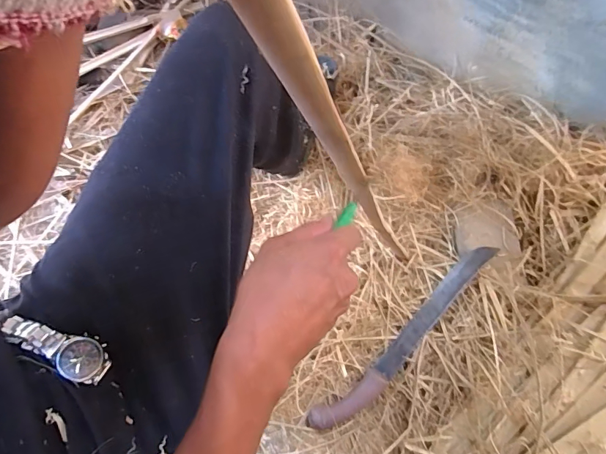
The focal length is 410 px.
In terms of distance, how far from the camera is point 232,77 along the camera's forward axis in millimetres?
350

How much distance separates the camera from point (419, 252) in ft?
2.48

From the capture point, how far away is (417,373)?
67.3 centimetres

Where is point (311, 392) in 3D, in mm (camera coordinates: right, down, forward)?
(13, 271, 678)

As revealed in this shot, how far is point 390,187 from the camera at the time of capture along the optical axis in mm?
768

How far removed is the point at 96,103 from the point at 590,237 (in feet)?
3.21

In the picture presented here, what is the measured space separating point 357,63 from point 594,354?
0.68 metres

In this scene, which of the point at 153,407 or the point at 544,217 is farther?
the point at 544,217

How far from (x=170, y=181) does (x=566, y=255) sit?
26.84 inches

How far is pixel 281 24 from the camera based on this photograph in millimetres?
170

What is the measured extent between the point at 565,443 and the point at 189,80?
654 mm

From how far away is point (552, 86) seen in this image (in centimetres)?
78.6

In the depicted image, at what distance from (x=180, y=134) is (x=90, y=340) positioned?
199 mm

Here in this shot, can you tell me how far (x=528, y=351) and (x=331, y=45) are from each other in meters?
0.73

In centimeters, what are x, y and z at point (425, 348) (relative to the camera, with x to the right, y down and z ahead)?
(20.0, 19.9, 69.1)

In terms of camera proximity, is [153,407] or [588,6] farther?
[588,6]

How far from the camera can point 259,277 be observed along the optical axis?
271 mm

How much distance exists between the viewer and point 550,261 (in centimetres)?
74.5

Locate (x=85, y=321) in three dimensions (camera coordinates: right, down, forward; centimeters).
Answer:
(-19.3, 8.3, 35.7)

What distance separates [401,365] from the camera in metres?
0.68

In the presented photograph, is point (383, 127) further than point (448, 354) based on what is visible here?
Yes

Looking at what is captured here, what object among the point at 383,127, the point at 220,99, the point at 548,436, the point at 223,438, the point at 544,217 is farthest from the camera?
the point at 383,127

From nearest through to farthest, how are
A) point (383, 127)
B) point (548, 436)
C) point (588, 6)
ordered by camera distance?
point (548, 436), point (588, 6), point (383, 127)
